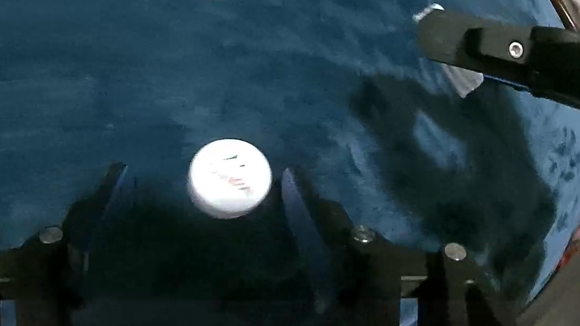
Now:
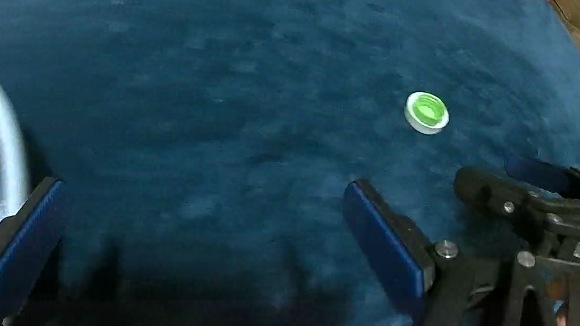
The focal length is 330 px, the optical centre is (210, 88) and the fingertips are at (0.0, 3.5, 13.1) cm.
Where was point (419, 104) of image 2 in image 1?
out of view
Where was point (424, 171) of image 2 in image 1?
[212, 46]
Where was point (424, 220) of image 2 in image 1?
[225, 121]
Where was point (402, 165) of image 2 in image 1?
[173, 45]
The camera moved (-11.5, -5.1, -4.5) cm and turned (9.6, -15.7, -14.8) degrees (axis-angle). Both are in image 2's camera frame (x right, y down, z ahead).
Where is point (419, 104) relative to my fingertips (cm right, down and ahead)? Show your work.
Match in image 1: out of view, so can't triangulate
Estimated depth ≈ 23.9 cm
Right of the camera ≈ 17.7 cm
Down from the camera ≈ 1.4 cm
Offset = (right, down, depth) - fingertips = (17.7, 1.4, 23.9) - (0.0, 3.5, 13.1) = (17.7, -2.1, 10.8) cm
Between the fingers? no
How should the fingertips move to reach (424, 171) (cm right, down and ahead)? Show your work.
Match in image 1: (212, 46)
Lens distortion: too large to triangulate
Estimated depth ≈ 21.3 cm
Right of the camera ≈ 16.7 cm
Down from the camera ≈ 6.5 cm
Offset = (right, down, depth) - fingertips = (16.7, 6.5, 21.3) - (0.0, 3.5, 13.1) = (16.7, 3.0, 8.2) cm
Between the fingers? no
